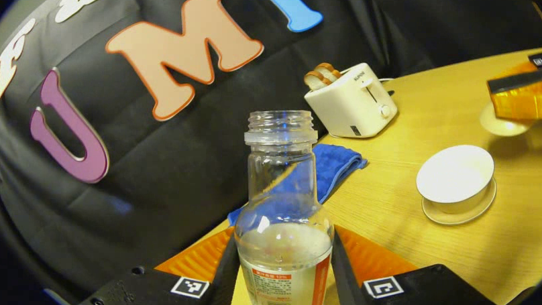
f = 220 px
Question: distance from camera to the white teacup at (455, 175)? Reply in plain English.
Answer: Its depth is about 167 mm.

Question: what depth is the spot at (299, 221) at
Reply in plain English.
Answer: About 108 mm from the camera.

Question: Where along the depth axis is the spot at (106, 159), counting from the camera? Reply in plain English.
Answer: About 439 mm.

